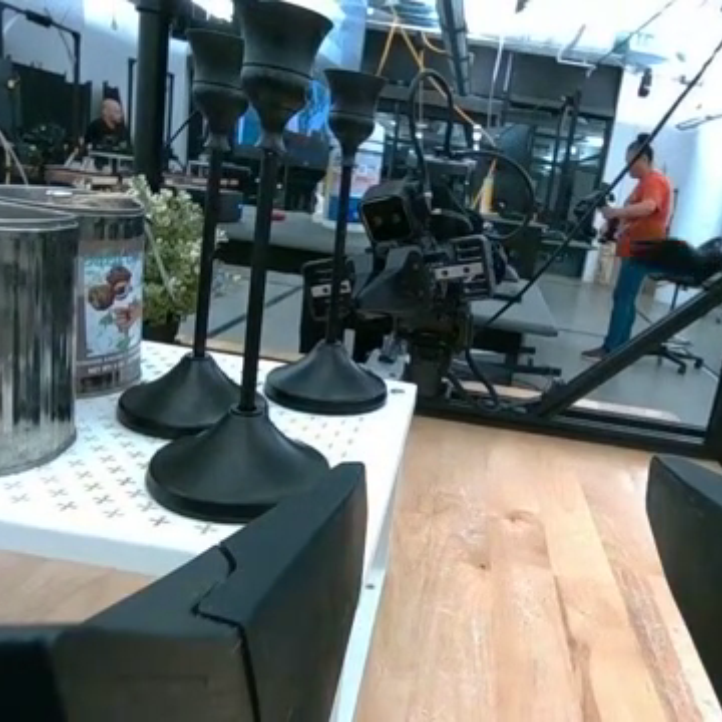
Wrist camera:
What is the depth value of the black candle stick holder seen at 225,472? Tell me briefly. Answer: 23.2 centimeters or so.
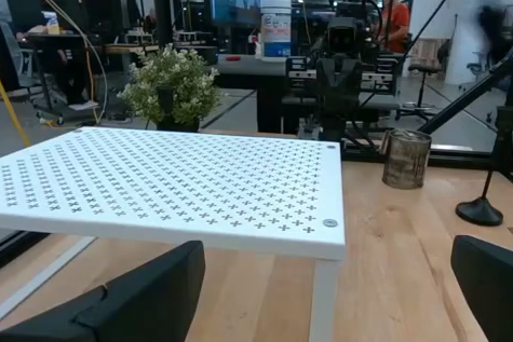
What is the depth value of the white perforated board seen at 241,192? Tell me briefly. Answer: 27.8 centimeters or so.
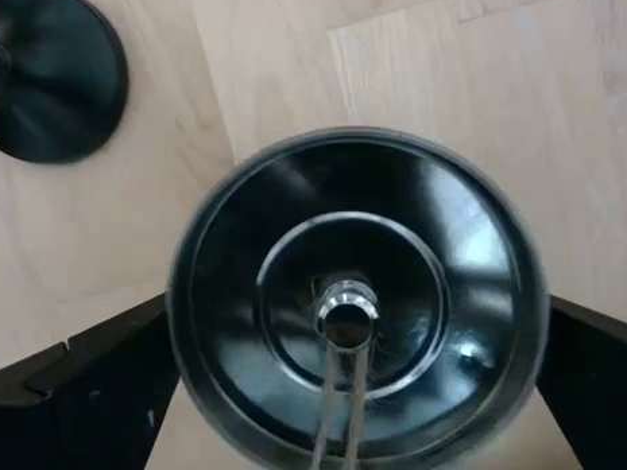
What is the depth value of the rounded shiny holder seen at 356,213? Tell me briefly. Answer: 8.6 centimeters or so.
